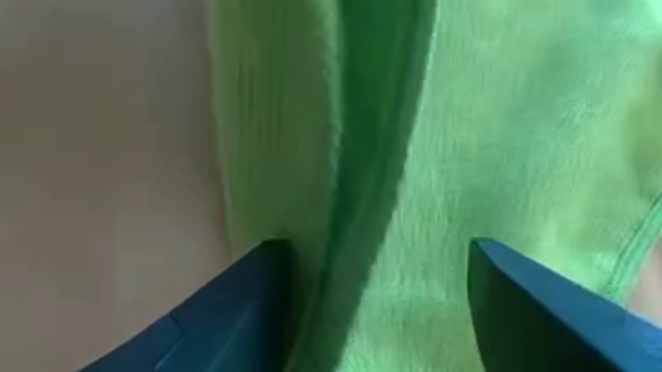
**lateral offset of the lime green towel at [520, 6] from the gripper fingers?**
right 1.8in

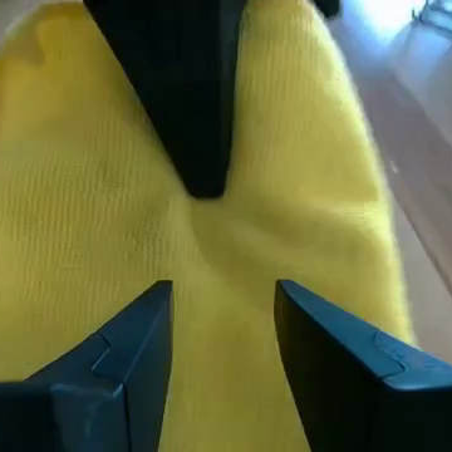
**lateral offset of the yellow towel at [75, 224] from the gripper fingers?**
left 1.9in

